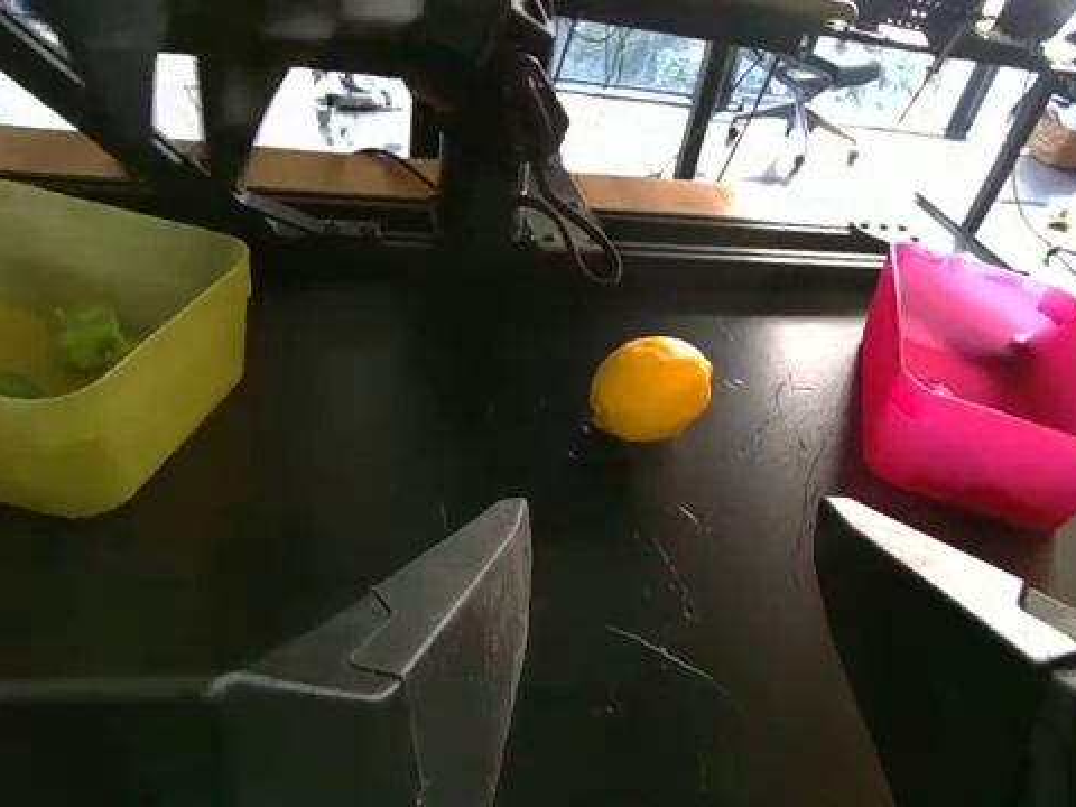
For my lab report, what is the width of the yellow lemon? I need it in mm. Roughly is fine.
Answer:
57 mm
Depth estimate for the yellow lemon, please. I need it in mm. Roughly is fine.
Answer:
348 mm
